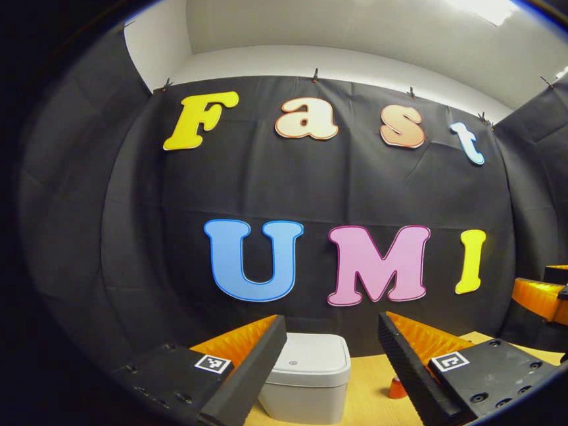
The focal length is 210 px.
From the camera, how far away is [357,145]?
2.237ft

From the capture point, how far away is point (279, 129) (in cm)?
73.3

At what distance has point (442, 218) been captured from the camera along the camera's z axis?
59.4 cm

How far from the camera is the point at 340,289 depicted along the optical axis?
630mm

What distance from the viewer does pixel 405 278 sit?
1.940 ft

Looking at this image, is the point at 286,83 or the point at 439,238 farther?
the point at 286,83

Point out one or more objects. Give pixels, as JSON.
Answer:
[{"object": "garbage bin lid", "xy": [313, 355]}]

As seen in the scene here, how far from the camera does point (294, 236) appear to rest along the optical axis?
66.2 cm

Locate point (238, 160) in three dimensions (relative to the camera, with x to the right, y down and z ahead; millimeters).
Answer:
(-168, -211, 724)

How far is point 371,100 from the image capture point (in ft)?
2.390

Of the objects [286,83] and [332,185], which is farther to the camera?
[286,83]

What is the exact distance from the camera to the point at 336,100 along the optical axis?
74.0 cm

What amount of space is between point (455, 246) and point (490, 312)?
0.488 meters

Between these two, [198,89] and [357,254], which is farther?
[198,89]

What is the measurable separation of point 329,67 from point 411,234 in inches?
55.36

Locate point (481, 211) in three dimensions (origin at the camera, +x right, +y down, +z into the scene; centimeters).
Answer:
(78.0, -0.8, 56.4)

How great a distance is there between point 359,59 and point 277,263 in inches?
68.78

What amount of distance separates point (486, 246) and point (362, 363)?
2.455ft
